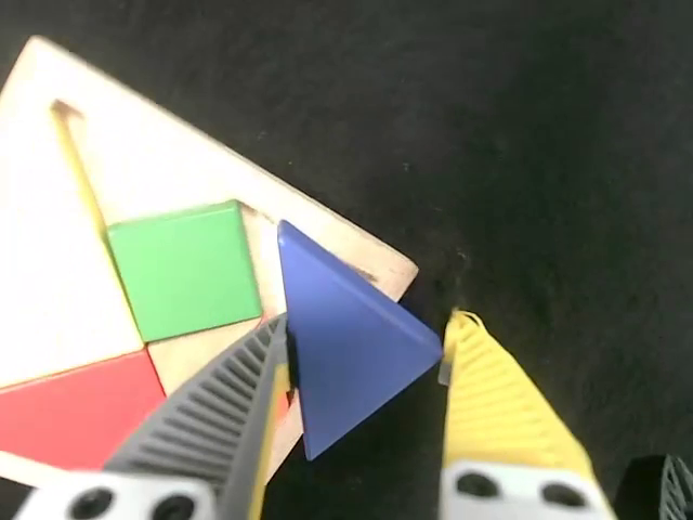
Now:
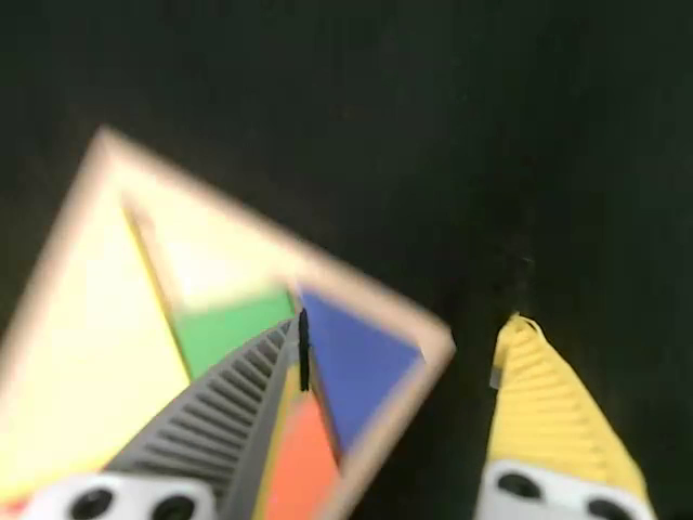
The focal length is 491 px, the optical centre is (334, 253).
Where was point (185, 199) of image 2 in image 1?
[120, 114]
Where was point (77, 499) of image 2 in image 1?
on the gripper
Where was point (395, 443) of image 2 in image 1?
hidden
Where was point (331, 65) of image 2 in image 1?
out of view
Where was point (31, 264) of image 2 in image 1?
out of view
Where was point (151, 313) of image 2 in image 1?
[84, 237]
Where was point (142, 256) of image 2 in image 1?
[74, 174]
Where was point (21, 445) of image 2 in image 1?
out of view
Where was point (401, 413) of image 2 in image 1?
hidden
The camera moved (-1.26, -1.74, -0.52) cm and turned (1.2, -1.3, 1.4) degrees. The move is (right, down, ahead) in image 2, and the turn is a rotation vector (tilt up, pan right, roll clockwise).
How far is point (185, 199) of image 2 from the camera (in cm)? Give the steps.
Same point in image 1: (120, 114)
Lens distortion: small
Without the rotation = (120, 114) rotated by (-1.2, 1.3, -1.4) degrees = (131, 131)
Shift in y = 131 - 199 = -68 px
Pixels from centre = 131 - 253 = -122 px
Depth = (focal length * move down - pixels from centre * move ahead) / shift = (491 * (-1.74) - (-122) * (-0.52)) / (-68) = (-854.34 - 63.44) / (-68) = -917.78 / (-68) = 13.5 cm
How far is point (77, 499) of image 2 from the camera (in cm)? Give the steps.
Same point in image 1: it moves with the camera, so can't triangulate
Depth by eye ≈ 6.9 cm
